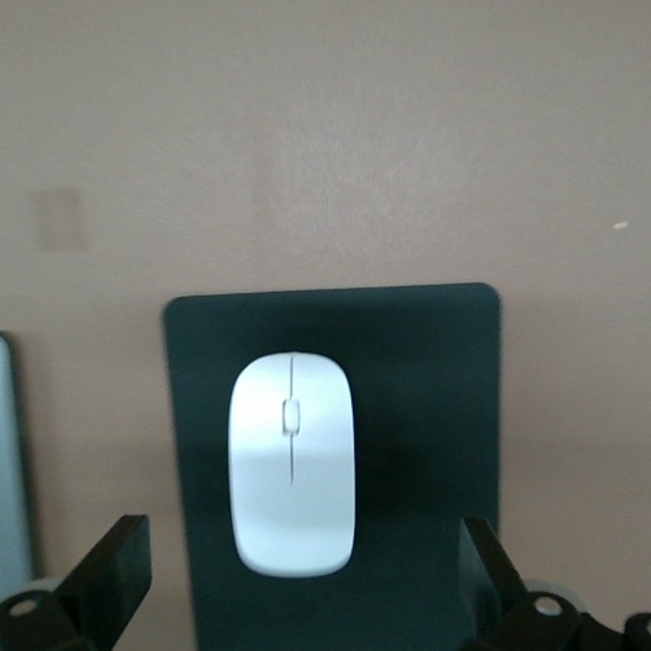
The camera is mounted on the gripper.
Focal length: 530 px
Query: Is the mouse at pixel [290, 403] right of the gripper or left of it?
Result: left
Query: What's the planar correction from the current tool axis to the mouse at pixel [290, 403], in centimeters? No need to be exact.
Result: 1 cm to the left / 2 cm up
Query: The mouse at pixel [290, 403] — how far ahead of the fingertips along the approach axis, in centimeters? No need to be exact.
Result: approx. 8 cm
